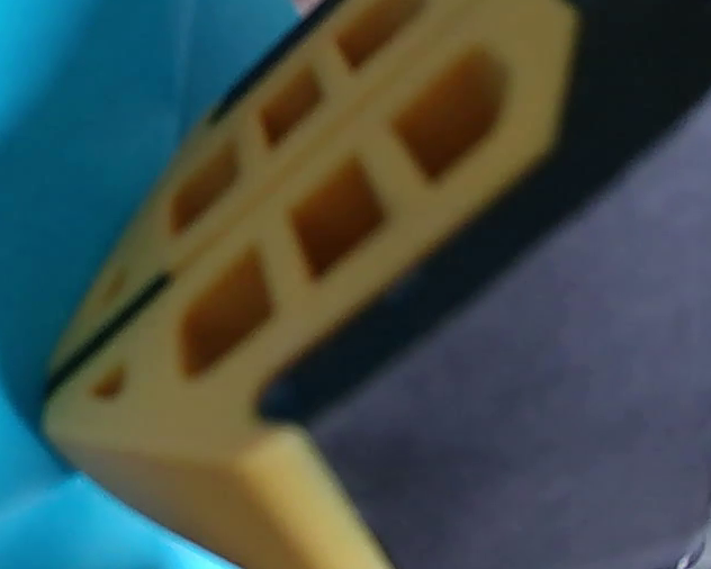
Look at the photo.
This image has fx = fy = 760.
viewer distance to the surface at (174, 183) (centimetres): 8
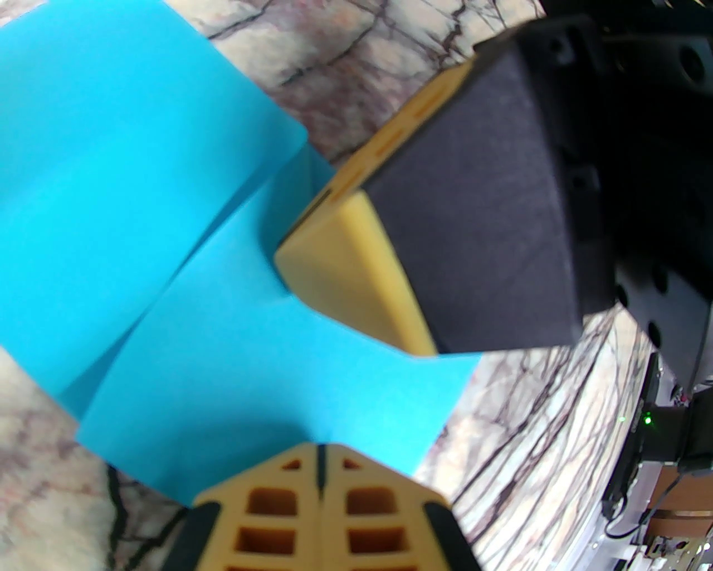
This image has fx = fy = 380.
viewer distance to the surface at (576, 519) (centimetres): 18
